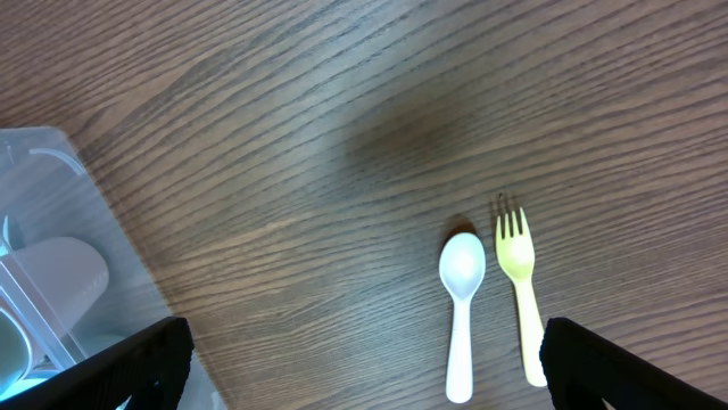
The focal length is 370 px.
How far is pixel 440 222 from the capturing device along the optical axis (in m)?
0.263

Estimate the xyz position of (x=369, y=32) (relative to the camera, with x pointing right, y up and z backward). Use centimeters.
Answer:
(0.5, 10.5, -22.6)

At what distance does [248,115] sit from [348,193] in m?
0.086

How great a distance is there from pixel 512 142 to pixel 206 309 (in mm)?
267

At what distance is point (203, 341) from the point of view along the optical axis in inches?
12.40

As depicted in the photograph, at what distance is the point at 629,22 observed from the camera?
21.3 cm

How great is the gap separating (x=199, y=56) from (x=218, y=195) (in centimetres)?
9.5

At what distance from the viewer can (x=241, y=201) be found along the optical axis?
26.9 centimetres

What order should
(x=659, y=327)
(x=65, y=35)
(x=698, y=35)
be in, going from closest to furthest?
(x=698, y=35), (x=65, y=35), (x=659, y=327)

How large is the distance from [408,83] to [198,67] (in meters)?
0.137

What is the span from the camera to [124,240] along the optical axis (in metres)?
0.288

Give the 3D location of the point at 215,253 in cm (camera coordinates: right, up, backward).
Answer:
(-11.2, -3.9, -28.5)

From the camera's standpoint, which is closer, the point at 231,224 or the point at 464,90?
the point at 464,90

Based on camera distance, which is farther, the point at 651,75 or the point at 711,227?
the point at 711,227

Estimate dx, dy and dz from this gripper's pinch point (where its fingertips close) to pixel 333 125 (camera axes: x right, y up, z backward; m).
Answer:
(-0.018, 0.086, -0.151)

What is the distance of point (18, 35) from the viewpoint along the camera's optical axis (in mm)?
242

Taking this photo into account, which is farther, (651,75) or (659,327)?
(659,327)

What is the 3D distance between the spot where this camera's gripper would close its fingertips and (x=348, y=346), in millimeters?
227

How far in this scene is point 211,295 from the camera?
0.980ft

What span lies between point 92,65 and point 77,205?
107 millimetres

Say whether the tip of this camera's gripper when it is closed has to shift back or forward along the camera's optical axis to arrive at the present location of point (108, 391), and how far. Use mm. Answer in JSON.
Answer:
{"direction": "back", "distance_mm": 28}

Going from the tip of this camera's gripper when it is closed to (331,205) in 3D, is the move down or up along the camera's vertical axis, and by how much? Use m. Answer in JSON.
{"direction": "up", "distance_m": 0.033}

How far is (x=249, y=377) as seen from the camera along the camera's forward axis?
32.5 centimetres

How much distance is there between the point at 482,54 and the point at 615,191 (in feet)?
0.427

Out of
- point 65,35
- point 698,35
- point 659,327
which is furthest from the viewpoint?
point 659,327

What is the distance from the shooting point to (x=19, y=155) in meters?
0.270

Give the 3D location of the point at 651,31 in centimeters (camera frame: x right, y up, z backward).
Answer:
(17.0, 10.1, -21.4)
